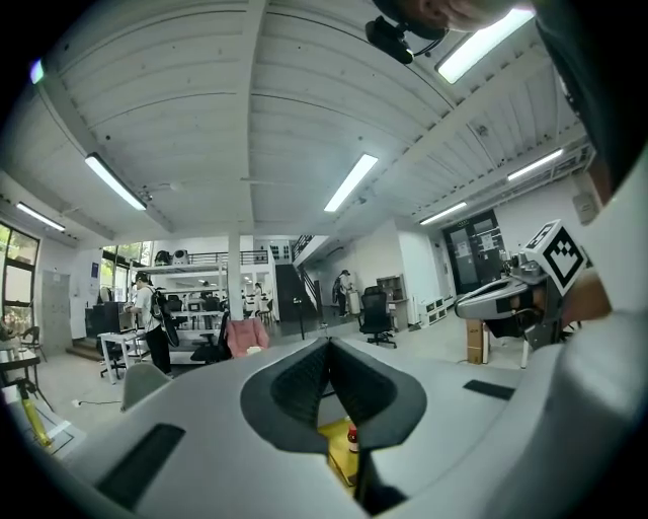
| depth reading for pixel (207,197) | 2.1 meters |
| Distance (pixel (220,158), pixel (351,181)) | 1.7 meters |
| closest to lens, pixel (258,323) or pixel (192,184) | pixel (192,184) |
| range to pixel (358,295) | 4.9 meters |
| camera depth of pixel (351,181) | 1.8 meters |
| viewer distance to pixel (391,300) | 3.7 meters |
| viewer distance to pixel (220,158) | 1.5 meters |
